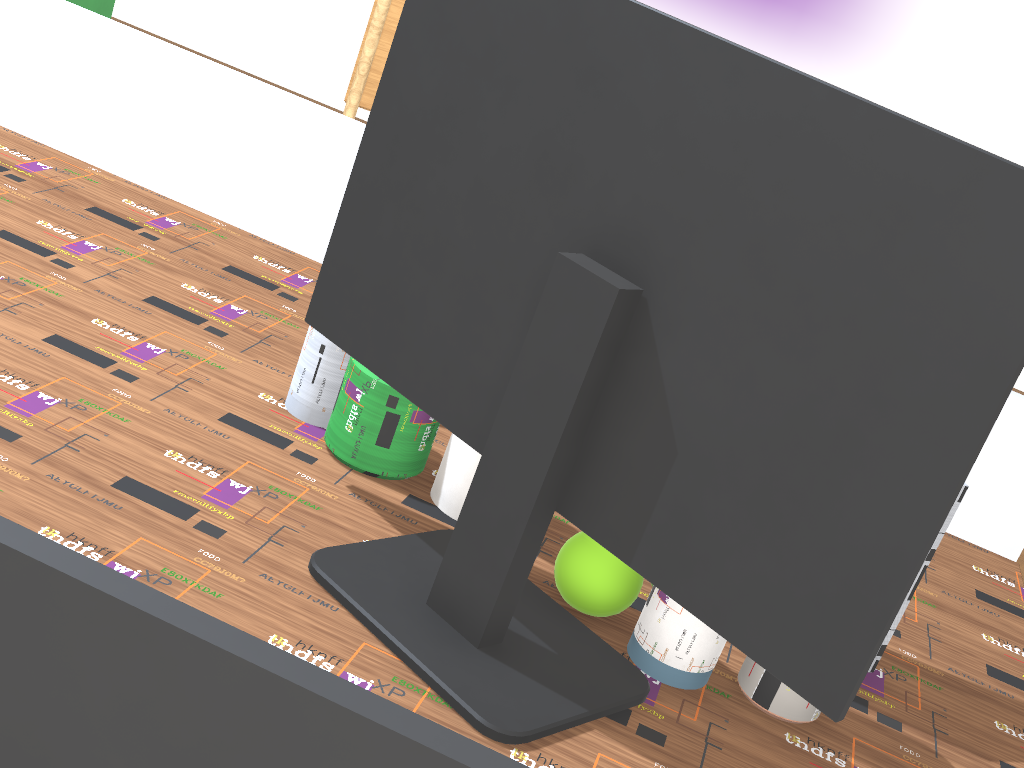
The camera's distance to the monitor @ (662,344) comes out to 870 mm.
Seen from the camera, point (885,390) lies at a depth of 771 mm.
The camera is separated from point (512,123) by 947 mm.
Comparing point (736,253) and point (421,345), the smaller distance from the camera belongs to point (736,253).
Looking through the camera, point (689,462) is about 859 mm away.
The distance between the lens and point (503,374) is 959 mm.
